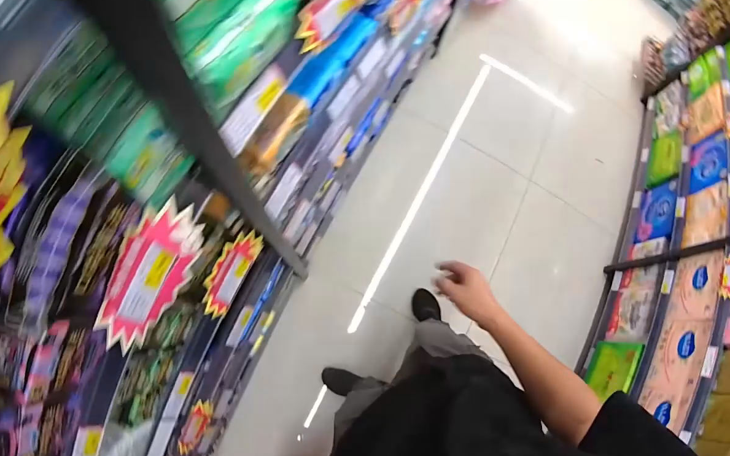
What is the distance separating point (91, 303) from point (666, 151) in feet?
6.640

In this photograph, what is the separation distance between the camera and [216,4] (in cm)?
24.2

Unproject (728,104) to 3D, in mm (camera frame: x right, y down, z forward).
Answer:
(1485, -541, 958)

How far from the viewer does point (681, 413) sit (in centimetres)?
72.6

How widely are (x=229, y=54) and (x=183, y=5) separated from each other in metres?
0.057

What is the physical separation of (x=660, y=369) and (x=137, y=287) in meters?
1.402

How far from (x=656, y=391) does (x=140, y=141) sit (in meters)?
1.423

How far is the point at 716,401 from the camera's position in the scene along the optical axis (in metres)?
0.624

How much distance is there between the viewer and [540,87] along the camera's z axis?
168.6 centimetres

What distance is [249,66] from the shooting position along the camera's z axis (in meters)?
0.293

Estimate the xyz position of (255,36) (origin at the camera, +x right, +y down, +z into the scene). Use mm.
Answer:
(-92, -155, 272)

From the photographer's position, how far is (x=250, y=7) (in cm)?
26.8

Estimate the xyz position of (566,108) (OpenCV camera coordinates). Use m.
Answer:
(1.008, -0.617, 1.657)

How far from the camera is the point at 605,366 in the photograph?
1172 millimetres

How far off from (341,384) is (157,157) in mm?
1201

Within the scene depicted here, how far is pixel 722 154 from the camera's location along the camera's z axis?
967 millimetres

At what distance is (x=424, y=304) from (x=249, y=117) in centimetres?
111.0

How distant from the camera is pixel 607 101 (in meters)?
1.647
